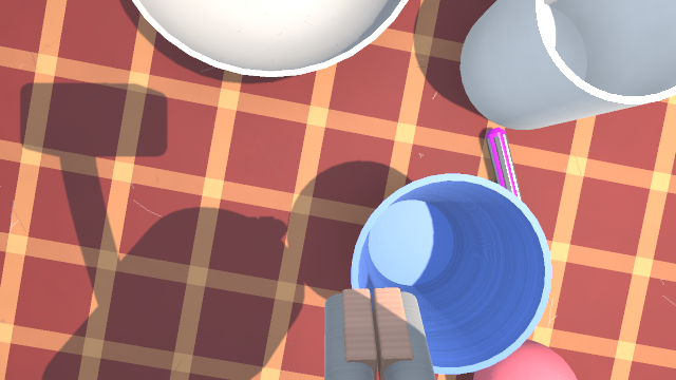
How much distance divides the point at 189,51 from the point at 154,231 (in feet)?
0.377

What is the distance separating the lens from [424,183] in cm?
16.6

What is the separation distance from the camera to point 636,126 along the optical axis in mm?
255

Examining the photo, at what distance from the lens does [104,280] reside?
249mm

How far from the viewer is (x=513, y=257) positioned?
190 mm

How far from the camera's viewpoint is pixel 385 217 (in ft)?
0.815

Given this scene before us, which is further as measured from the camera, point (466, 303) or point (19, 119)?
point (19, 119)

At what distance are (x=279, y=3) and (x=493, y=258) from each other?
193 mm

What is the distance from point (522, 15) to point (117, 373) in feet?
0.988

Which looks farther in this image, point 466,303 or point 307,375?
point 307,375

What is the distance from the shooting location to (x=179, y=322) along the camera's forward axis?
0.823 ft

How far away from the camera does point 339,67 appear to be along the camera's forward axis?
0.815 ft

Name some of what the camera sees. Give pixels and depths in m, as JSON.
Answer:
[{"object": "screwdriver", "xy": [502, 160], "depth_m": 0.241}, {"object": "mug", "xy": [589, 44], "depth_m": 0.244}, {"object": "cup", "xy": [459, 266], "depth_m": 0.237}]

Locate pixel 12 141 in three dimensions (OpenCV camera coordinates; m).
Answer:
(-0.201, -0.030, 0.244)

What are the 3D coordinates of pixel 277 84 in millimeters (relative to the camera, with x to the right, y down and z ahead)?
(-38, -66, 248)

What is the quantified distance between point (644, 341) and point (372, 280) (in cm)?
19.4

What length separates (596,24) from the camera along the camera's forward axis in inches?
9.18
